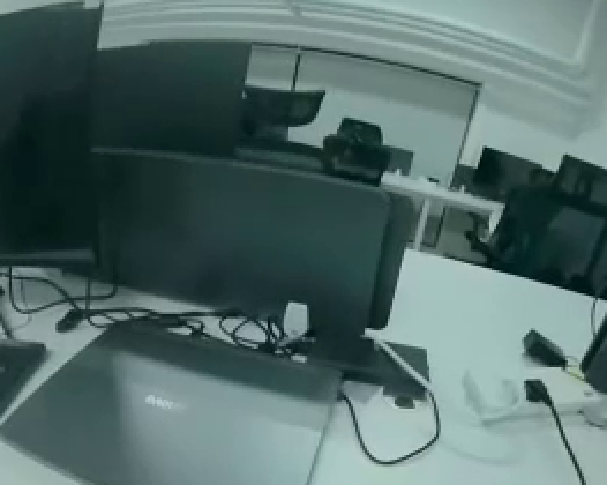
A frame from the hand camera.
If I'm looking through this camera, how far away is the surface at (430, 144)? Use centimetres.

340.6 cm.

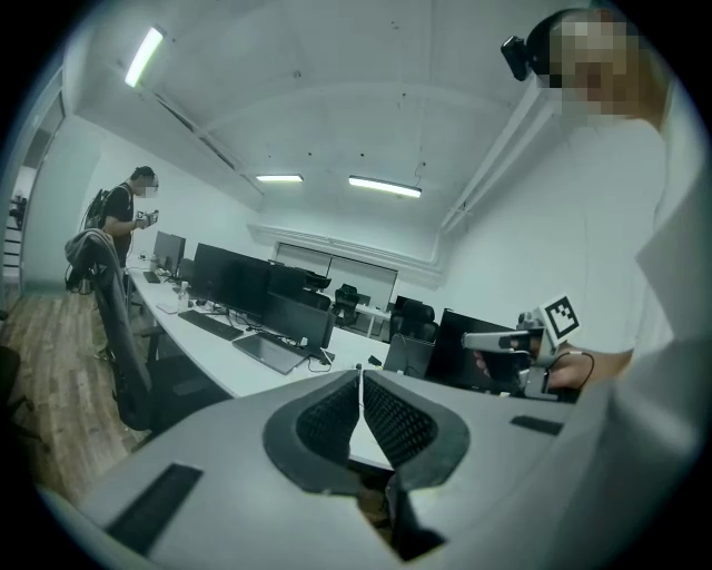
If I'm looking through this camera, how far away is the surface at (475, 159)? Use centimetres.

181.5 cm.

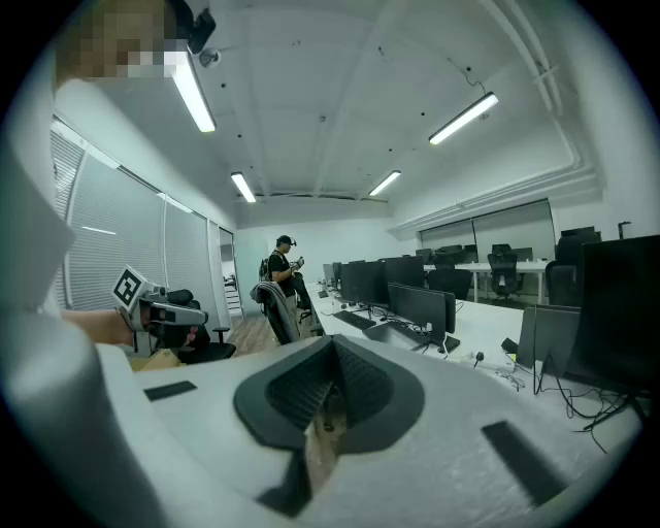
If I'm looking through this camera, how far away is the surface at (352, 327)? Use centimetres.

113.3 cm.

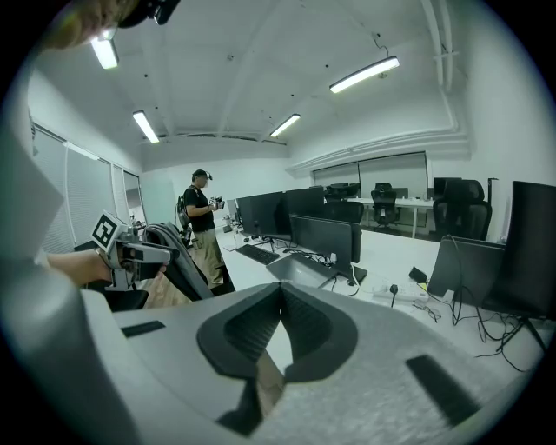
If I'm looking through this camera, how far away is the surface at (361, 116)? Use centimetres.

241.9 cm.

